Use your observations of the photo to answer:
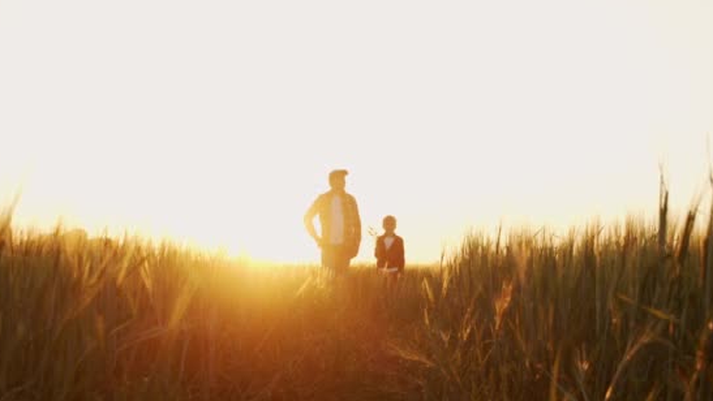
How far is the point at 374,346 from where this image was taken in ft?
13.3

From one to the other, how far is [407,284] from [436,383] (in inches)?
178

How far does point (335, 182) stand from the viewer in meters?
7.67

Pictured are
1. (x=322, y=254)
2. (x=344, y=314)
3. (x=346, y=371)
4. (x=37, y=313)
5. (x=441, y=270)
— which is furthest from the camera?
(x=322, y=254)

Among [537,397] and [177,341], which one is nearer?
[537,397]

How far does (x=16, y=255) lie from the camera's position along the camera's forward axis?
6.66ft

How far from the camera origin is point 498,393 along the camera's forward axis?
2.14 metres

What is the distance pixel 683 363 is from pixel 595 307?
0.61 meters

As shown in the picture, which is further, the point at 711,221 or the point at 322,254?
the point at 322,254

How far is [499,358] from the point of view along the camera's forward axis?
2227 mm

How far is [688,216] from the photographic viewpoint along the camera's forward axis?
1.29 metres

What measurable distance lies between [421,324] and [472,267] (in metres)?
1.16

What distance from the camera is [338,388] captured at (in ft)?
9.25

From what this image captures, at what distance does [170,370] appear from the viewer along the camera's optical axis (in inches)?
78.2

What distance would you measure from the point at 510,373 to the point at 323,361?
1213 millimetres

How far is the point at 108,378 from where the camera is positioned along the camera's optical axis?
6.29ft

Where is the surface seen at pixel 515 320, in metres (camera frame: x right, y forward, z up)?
(0.73, 2.40, -0.55)

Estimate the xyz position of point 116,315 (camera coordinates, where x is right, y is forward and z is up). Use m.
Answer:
(-0.96, 2.08, -0.46)

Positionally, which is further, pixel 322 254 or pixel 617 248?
pixel 322 254

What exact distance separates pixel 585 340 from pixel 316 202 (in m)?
5.98

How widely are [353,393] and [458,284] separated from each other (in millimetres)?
1066

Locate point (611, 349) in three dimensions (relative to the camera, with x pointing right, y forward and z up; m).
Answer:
(0.82, 1.68, -0.48)

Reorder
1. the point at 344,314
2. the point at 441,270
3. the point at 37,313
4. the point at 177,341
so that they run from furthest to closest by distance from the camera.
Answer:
1. the point at 344,314
2. the point at 441,270
3. the point at 177,341
4. the point at 37,313
